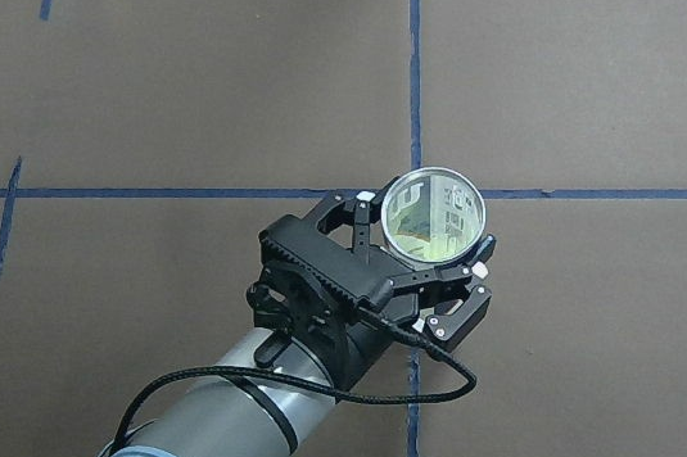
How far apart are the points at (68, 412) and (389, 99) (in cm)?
43.9
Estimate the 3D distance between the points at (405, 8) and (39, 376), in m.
0.533
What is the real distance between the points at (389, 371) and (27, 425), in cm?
33.1
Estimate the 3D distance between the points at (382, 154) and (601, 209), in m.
0.227
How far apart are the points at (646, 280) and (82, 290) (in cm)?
54.0
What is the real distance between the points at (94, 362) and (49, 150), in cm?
23.7
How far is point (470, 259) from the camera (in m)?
0.655
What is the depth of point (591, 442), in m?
0.811
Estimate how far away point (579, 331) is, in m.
0.848
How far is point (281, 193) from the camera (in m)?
0.898
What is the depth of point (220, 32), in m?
0.968
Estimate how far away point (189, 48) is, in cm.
95.5
